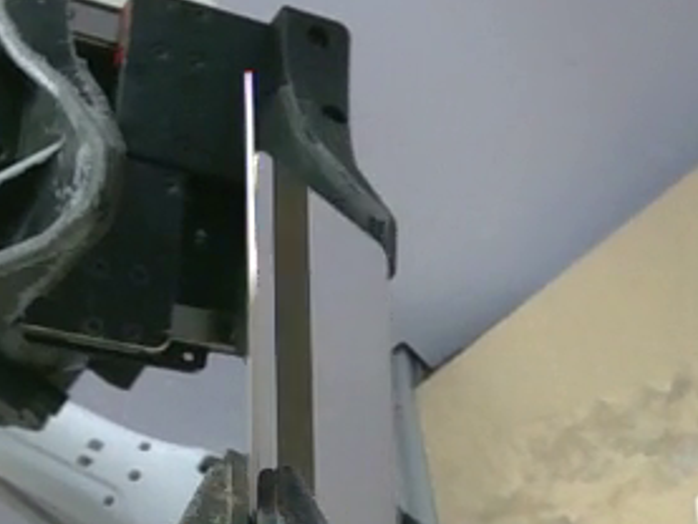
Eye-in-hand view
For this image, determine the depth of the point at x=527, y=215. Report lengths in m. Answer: 0.797 m
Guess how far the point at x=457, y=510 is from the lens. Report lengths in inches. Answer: 26.1 in
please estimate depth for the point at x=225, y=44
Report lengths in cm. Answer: 30.4 cm
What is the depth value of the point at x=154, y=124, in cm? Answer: 28.8 cm
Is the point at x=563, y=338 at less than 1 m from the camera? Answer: yes
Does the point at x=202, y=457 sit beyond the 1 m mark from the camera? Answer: no
